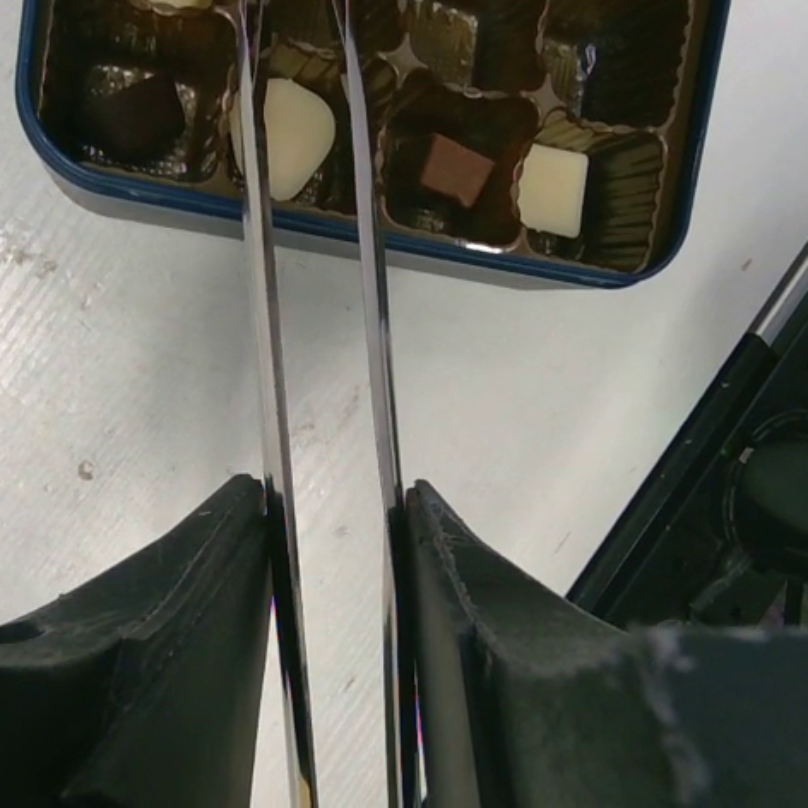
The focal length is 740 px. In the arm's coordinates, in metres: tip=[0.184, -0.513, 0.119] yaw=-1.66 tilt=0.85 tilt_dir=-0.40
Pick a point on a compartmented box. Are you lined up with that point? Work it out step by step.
Compartmented box: at (510, 71)
Spot straight below the gripper: (247, 430)
Error right in the image ≈ 0.073 m
Error up in the image ≈ 0.111 m
Image right, in the arm's axes = (cos(yaw), sin(yaw)) = (cos(-1.66), sin(-1.66)) = (-0.089, -0.996)
Image up, in the arm's axes = (-sin(yaw), cos(yaw)) = (0.996, -0.089)
Move = error right * image right + error up * image up = 0.073 * (-0.089, -0.996) + 0.111 * (0.996, -0.089) = (0.104, -0.083) m
New position = tip + move = (0.184, -0.513) + (0.104, -0.083) = (0.288, -0.596) m
Distance to move = sqrt(0.104^2 + (-0.083)^2) = 0.133 m
Lined up (within 0.02 m)? 0.133 >= 0.02, so no
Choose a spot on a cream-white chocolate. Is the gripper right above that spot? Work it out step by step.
Cream-white chocolate: at (552, 182)
Spot straight below the gripper: (247, 430)
Error right in the image ≈ 0.096 m
Error up in the image ≈ 0.082 m
Image right, in the arm's axes = (cos(yaw), sin(yaw)) = (cos(-1.66), sin(-1.66)) = (-0.089, -0.996)
Image up, in the arm's axes = (-sin(yaw), cos(yaw)) = (0.996, -0.089)
Move = error right * image right + error up * image up = 0.096 * (-0.089, -0.996) + 0.082 * (0.996, -0.089) = (0.073, -0.103) m
New position = tip + move = (0.184, -0.513) + (0.073, -0.103) = (0.257, -0.616) m
Distance to move = sqrt(0.073^2 + (-0.103)^2) = 0.126 m
Lined up (within 0.02 m)? 0.126 >= 0.02, so no
